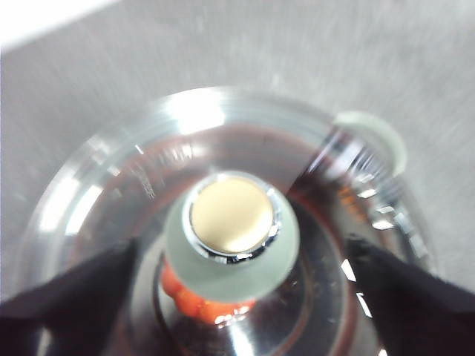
Operator: move needed by the fingertips to reach the lid @ x=241, y=192, gripper frame
Robot: 0.1 cm left, 0.3 cm up, 4.7 cm forward
